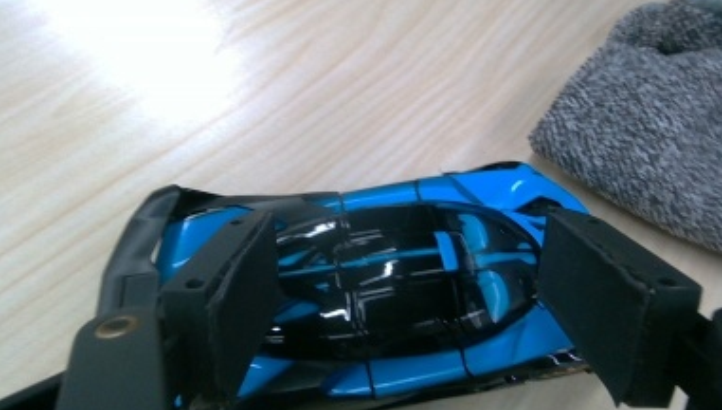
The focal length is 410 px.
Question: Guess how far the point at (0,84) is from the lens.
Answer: 186mm

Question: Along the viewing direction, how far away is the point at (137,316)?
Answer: 67mm

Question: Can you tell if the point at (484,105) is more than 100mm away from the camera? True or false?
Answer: true

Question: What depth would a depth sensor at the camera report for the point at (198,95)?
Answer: 185mm

